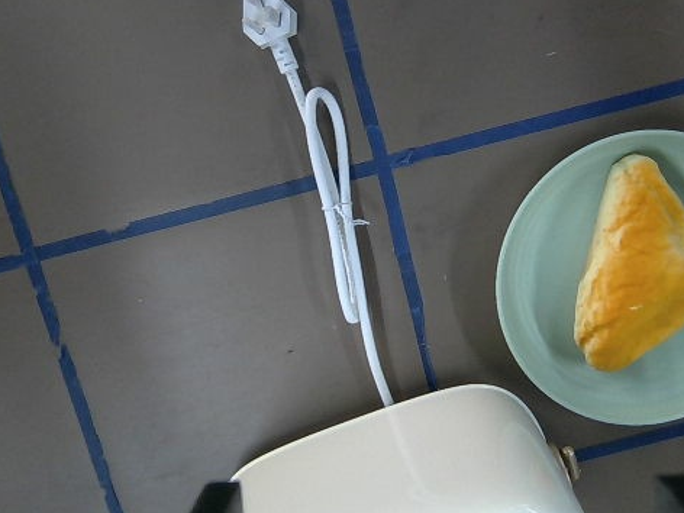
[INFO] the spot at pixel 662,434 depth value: 47.3 cm.
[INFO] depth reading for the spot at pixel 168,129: 45.2 cm.
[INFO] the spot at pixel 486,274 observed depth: 45.9 cm.
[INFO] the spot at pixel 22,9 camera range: 44.2 cm.
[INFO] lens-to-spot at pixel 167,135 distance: 45.3 cm.
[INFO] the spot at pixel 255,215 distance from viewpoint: 45.9 cm.
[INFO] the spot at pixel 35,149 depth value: 45.8 cm.
